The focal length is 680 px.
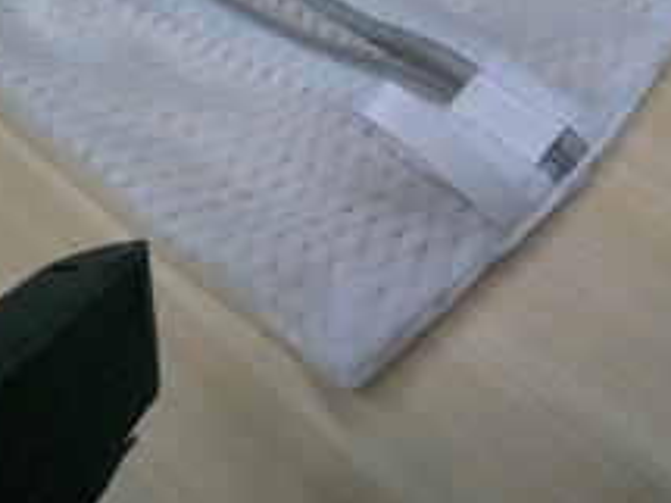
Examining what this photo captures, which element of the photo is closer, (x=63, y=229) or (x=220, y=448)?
(x=220, y=448)

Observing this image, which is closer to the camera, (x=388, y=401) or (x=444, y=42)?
(x=388, y=401)

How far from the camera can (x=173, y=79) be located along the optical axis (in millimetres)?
172

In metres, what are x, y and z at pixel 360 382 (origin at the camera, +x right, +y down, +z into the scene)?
(0.005, 0.025, 0.130)

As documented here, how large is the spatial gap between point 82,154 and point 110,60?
0.091ft

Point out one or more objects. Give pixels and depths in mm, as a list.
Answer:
- white ribbon stop (463, 151): 152 mm

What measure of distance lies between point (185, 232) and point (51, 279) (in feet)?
0.236

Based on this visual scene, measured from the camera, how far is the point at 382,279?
0.140m

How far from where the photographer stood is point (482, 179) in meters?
0.148

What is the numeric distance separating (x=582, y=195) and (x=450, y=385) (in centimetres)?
5.3

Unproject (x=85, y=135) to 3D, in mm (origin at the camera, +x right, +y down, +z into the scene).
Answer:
(-60, -28, 170)

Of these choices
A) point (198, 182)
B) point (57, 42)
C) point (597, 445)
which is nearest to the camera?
point (597, 445)

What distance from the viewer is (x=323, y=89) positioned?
166mm

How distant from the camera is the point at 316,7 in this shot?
0.179 meters

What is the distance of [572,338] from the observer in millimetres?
130

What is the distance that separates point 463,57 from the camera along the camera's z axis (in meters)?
0.164

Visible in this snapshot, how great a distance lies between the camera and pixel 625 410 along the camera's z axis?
122 millimetres
